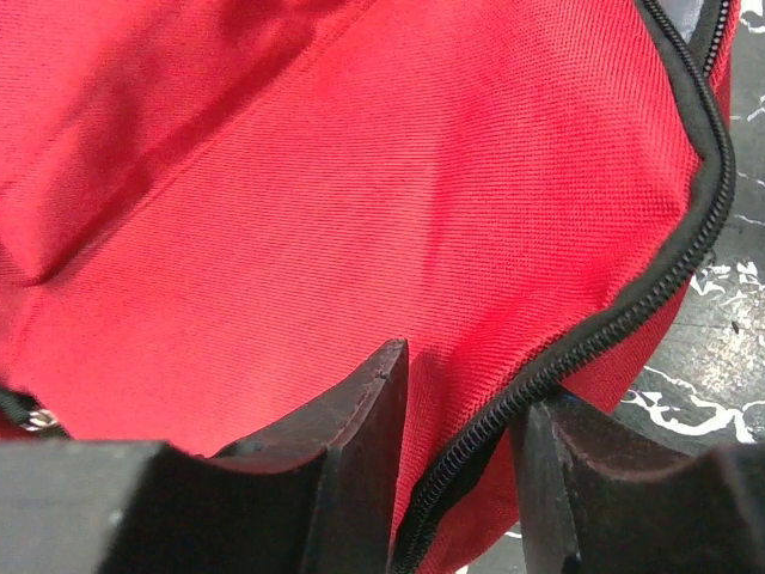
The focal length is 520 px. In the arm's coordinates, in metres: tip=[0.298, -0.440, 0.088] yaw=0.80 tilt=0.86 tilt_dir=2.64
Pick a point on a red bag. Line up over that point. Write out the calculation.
Red bag: at (286, 182)
Where the gripper would land: (453, 353)
Error right in the picture ≈ -0.072 m
Error up in the picture ≈ 0.056 m
Picture right, in the arm's axes = (cos(yaw), sin(yaw)) = (cos(0.80), sin(0.80)) = (0.697, 0.717)
Picture up, in the arm's axes = (-sin(yaw), cos(yaw)) = (-0.717, 0.697)
Move = error right × picture right + error up × picture up = -0.072 × (0.697, 0.717) + 0.056 × (-0.717, 0.697) = (-0.090, -0.013) m
Goal = tip + move = (0.298, -0.440) + (-0.090, -0.013) = (0.208, -0.453) m
Length of the move = √((-0.090)² + (-0.013)²) = 0.091 m
Lined up before the move (within 0.02 m)? 0.091 ≥ 0.02, so no
